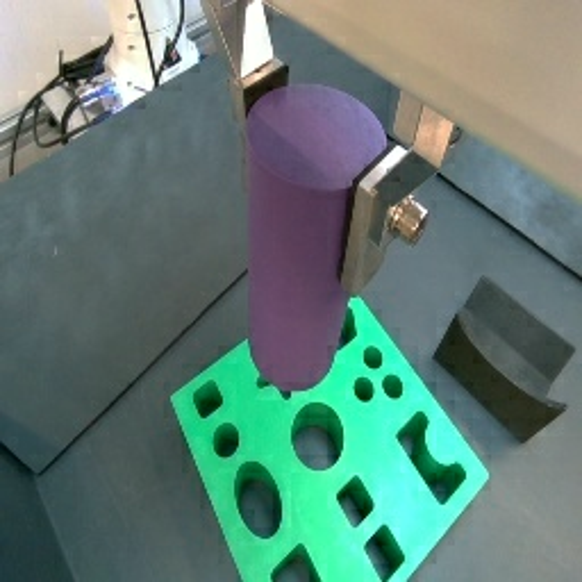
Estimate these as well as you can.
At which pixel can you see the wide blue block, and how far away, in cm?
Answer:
wide blue block not visible
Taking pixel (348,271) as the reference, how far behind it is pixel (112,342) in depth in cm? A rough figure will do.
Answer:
28
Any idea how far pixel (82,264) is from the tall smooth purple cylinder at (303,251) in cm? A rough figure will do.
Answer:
35
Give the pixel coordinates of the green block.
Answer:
(467,471)
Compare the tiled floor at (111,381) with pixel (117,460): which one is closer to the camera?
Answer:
not in frame
